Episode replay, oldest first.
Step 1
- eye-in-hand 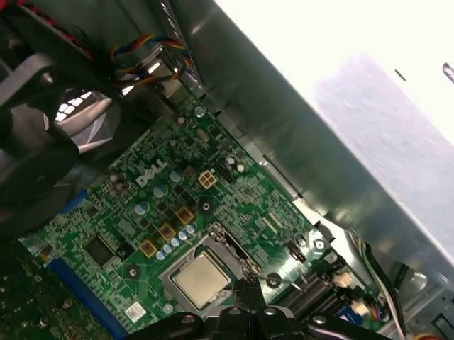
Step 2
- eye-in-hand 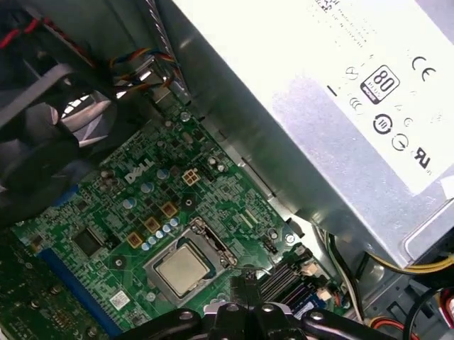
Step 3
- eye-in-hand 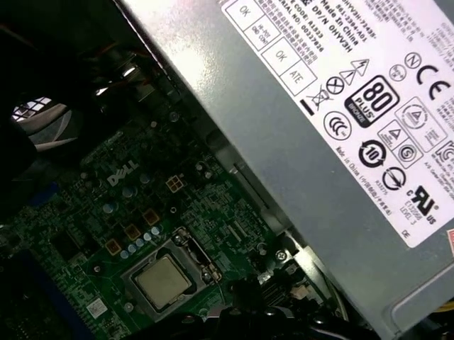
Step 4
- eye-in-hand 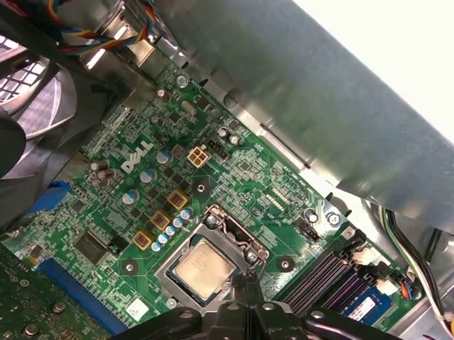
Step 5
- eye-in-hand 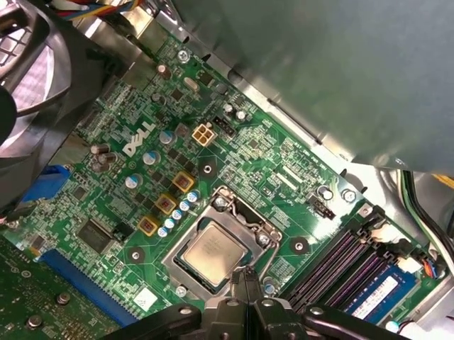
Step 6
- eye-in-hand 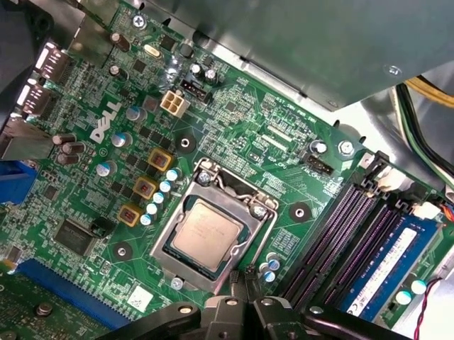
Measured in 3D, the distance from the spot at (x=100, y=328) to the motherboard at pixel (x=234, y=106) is 14.4 centimetres.
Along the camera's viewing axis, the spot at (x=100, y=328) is 15.5 centimetres out.
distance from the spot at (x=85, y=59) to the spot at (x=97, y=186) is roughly 7.0 centimetres
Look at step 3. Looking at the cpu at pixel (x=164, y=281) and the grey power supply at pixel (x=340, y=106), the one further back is the cpu.
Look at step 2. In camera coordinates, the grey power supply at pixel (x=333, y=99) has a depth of 9.1 centimetres.
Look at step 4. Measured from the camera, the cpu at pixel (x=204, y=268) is 18.4 centimetres away.
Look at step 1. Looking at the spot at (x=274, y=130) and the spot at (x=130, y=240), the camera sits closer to the spot at (x=274, y=130).
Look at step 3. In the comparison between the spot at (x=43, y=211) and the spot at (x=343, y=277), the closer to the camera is the spot at (x=343, y=277).
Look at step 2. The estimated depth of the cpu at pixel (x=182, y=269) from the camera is 22.4 centimetres.
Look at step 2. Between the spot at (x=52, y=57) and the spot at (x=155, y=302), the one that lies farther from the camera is the spot at (x=155, y=302).
